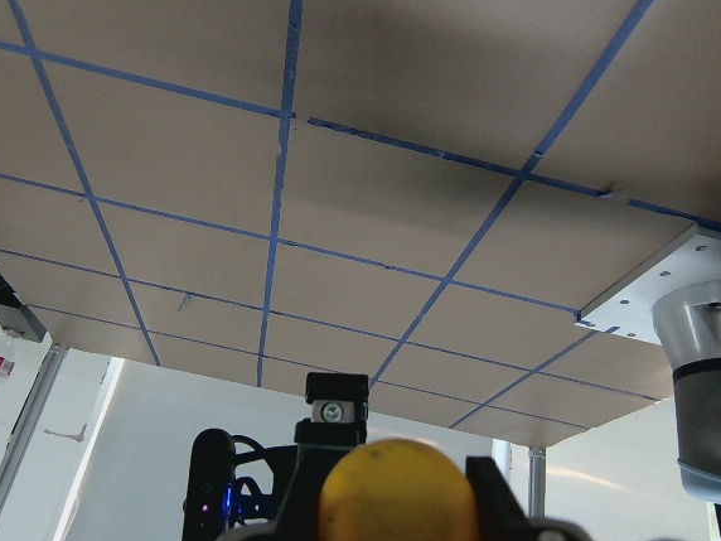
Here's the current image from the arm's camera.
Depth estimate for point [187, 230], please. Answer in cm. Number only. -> 78.7
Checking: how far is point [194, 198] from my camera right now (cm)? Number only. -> 71.9
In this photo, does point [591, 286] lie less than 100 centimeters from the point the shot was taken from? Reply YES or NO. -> YES
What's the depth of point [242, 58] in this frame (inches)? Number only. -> 20.1
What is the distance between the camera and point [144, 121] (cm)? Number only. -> 60.4
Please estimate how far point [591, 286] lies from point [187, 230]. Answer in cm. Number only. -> 53.6
